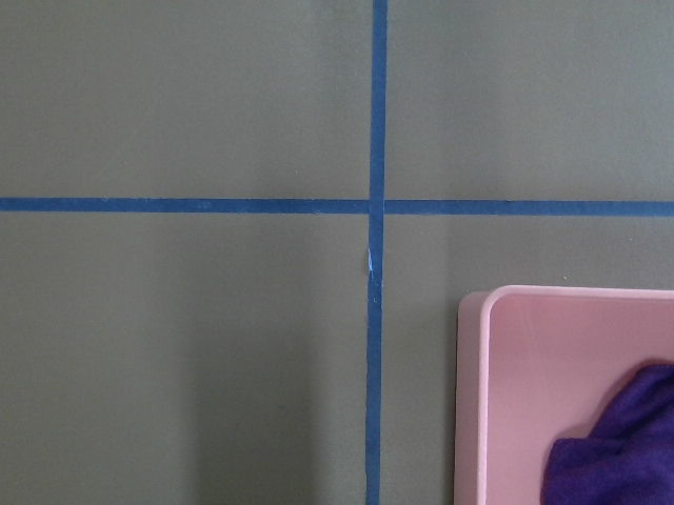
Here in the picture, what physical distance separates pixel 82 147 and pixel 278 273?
0.17m

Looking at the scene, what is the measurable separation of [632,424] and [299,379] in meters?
0.22

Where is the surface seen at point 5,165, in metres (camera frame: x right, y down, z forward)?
(-0.241, -0.062, 0.351)

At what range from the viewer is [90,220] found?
1.138 ft

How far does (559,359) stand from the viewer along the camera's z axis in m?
0.33

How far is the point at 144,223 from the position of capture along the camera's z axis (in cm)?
34.5

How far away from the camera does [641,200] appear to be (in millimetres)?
327

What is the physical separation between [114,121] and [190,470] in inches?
9.94

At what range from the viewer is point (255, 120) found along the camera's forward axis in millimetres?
342

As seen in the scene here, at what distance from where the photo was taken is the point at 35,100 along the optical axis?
0.35 metres

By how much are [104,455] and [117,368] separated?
0.200ft

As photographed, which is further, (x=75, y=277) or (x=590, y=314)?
(x=75, y=277)

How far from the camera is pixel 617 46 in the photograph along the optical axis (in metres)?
0.33

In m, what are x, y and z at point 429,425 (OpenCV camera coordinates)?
(0.062, 0.119, 0.331)

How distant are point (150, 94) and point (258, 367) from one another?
208 millimetres

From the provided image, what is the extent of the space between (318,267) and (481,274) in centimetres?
11.2

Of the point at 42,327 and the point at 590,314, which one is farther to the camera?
the point at 42,327

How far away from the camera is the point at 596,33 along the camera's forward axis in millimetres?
331

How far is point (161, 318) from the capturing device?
0.34 meters

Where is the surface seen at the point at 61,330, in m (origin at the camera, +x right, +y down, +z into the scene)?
(-0.197, 0.057, 0.346)
